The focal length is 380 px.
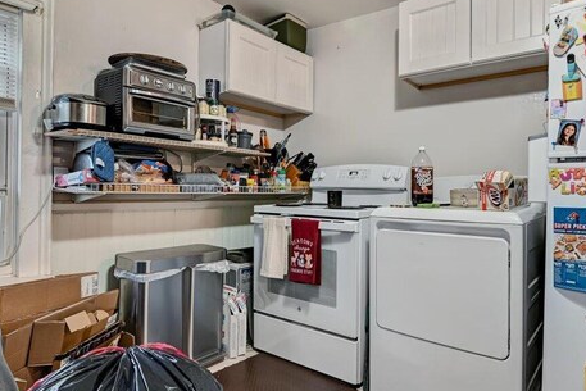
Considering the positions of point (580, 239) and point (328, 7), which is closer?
point (580, 239)

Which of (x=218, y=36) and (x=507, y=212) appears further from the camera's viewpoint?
(x=218, y=36)

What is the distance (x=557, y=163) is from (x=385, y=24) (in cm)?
199

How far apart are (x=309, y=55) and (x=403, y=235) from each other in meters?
2.14

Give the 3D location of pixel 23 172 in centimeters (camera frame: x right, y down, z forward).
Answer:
(-134, -12, 204)

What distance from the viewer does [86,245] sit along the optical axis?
2.33 m

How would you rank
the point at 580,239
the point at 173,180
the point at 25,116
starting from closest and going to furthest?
the point at 580,239 < the point at 25,116 < the point at 173,180

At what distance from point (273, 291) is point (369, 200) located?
0.95 m

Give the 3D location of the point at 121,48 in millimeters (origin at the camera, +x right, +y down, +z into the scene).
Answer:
(-1045, -908, 2428)

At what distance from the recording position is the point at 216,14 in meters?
2.85

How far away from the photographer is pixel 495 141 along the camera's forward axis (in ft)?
7.95

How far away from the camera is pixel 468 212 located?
1642 millimetres

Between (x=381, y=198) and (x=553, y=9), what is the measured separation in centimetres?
158

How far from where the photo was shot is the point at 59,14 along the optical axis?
217cm

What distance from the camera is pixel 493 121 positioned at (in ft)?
7.97

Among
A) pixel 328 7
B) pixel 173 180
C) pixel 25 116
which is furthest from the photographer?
pixel 328 7

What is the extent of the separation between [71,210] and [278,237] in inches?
46.6

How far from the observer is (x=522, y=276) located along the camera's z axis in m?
1.51

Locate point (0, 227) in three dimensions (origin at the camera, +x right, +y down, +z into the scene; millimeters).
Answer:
(-1445, 159, 2027)

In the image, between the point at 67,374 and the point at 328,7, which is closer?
the point at 67,374

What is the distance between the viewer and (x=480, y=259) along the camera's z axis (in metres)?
1.60

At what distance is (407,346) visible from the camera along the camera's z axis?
1.84m

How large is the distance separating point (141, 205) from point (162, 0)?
1386 mm
